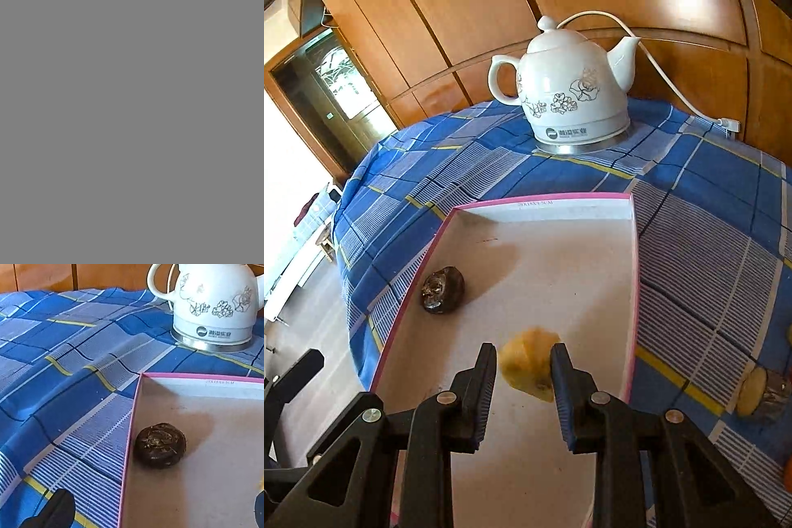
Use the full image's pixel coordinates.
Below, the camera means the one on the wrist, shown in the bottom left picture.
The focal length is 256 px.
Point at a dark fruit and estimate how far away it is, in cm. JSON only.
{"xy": [160, 443], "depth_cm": 21.6}
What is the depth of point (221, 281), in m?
0.341
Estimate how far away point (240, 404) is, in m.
0.296
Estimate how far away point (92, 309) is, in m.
0.560
